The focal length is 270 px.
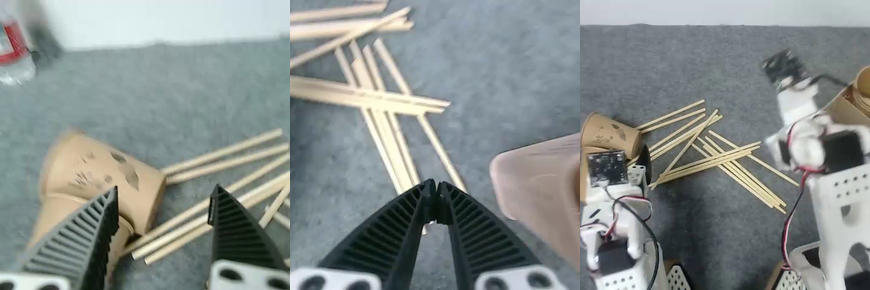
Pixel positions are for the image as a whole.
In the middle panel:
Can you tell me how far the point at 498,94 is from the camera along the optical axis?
0.963ft

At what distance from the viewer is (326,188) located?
28.2cm

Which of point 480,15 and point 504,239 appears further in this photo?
point 480,15

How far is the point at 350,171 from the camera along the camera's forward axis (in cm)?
28.4

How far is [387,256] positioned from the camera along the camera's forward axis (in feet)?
0.285

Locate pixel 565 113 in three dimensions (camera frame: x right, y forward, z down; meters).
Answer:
(0.146, 0.294, -0.035)

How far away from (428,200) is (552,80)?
24.2 cm

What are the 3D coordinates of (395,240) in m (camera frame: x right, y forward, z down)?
(-0.013, 0.094, 0.032)

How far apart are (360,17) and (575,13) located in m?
0.241

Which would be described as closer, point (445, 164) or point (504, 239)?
point (504, 239)

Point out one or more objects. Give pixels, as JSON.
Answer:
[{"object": "basket", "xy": [558, 174]}]

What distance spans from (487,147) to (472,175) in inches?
1.35

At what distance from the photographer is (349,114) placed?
288 mm

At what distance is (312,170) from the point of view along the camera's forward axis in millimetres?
283

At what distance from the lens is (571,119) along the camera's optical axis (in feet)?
0.965

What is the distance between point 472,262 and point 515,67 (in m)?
0.259

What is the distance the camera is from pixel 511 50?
29.8 cm
